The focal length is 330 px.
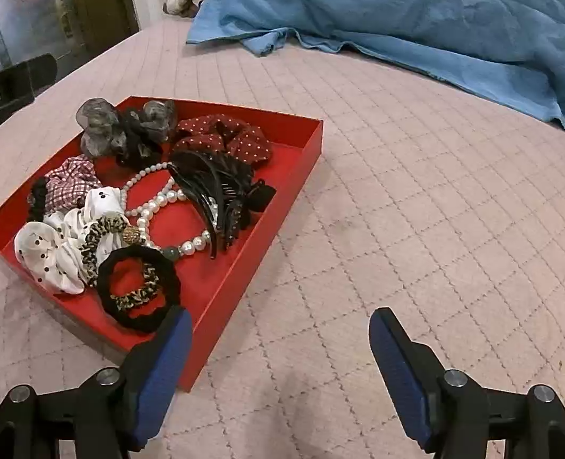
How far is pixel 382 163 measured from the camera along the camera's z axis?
0.28m

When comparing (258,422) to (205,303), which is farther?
(205,303)

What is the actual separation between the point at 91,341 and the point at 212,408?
0.297 ft

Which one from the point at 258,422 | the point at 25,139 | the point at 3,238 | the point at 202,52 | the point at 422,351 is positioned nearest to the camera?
the point at 422,351

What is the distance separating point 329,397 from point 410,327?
0.07 metres

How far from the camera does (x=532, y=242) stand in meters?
0.22

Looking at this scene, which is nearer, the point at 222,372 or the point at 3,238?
the point at 222,372

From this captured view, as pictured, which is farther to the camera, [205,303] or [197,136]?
[197,136]

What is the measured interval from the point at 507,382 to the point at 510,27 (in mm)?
488

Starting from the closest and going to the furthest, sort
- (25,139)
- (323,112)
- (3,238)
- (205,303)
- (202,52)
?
1. (205,303)
2. (3,238)
3. (323,112)
4. (25,139)
5. (202,52)

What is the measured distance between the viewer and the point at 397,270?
0.21 m

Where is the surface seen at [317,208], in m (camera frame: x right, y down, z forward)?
(0.027, -0.016, 0.251)

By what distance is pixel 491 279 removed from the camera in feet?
0.65

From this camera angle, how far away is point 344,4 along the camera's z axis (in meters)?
0.44

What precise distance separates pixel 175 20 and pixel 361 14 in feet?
1.65

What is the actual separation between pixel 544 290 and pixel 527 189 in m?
0.12

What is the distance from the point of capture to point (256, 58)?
47.4 centimetres

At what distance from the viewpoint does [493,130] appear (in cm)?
32.3

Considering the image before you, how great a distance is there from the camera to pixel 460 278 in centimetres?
20.2

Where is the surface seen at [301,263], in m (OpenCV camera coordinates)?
(0.013, 0.022, 0.217)

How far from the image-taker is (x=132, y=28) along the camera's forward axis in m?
0.96

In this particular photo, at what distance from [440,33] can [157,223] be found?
490 mm

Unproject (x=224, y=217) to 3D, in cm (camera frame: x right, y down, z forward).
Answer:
(-3.5, -0.7, 19.2)
